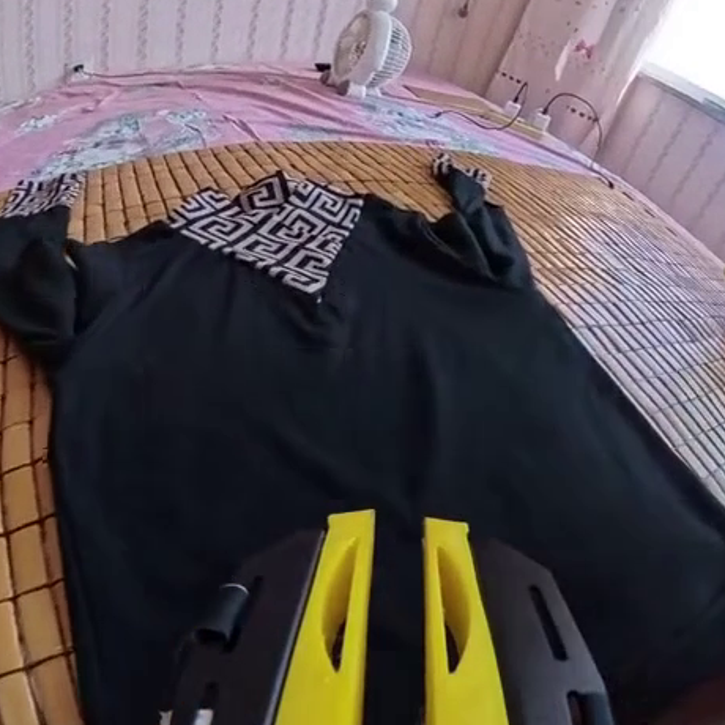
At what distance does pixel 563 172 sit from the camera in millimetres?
1031

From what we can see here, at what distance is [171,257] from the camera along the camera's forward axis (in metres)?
0.439

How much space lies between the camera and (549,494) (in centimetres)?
28.3

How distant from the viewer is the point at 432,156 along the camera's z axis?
0.845 metres

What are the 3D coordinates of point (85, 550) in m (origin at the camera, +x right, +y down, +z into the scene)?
(-0.161, 0.093, 0.209)

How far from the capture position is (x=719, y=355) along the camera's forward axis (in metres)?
0.546

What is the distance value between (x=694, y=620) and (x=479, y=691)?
29.3 cm

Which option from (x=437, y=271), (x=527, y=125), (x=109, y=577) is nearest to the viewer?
(x=109, y=577)

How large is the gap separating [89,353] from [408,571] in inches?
11.23

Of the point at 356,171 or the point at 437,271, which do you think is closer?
the point at 437,271

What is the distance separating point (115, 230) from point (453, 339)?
0.400 meters

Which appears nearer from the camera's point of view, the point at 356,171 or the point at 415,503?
the point at 415,503

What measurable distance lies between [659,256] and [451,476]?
78.7cm

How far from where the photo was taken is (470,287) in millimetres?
471

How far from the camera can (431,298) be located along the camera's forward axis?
44.4 centimetres

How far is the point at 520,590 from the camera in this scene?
0.081m

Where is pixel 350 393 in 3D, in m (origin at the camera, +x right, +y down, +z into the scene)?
(-0.009, 0.022, 0.329)

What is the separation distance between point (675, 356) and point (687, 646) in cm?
40.0

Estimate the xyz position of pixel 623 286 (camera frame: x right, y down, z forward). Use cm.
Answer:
(37.8, -13.7, 60.5)

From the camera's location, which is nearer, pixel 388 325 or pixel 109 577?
pixel 109 577

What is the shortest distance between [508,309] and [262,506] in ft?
1.064

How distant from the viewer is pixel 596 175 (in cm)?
113.0

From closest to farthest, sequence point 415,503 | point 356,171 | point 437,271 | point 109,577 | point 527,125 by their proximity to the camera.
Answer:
point 109,577, point 415,503, point 437,271, point 356,171, point 527,125
